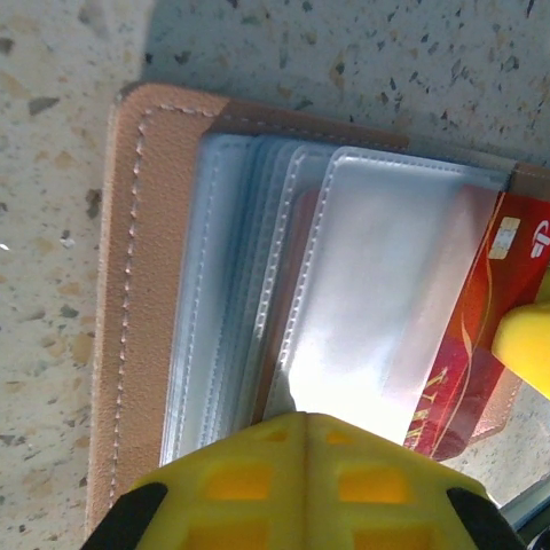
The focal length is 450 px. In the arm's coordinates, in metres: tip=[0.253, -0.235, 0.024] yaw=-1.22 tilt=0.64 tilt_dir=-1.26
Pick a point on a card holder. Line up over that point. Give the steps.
Card holder: pixel (128, 298)
Where the gripper would land: (266, 396)
Gap right in the image ≈ -0.026 m
Gap up in the image ≈ 0.037 m
Image right, in the arm's axes = (cos(yaw), sin(yaw)) = (cos(-1.22), sin(-1.22)) = (0.344, -0.939)
Image up, in the arm's axes = (-sin(yaw), cos(yaw)) = (0.939, 0.344)
Move = gap right * image right + gap up * image up = -0.026 * (0.344, -0.939) + 0.037 * (0.939, 0.344) = (0.026, 0.037) m
Goal = tip + move = (0.253, -0.235) + (0.026, 0.037) = (0.279, -0.198) m
Length of the move = sqrt(0.026^2 + 0.037^2) = 0.045 m
Lined up already (within 0.02 m)? 0.045 >= 0.02, so no
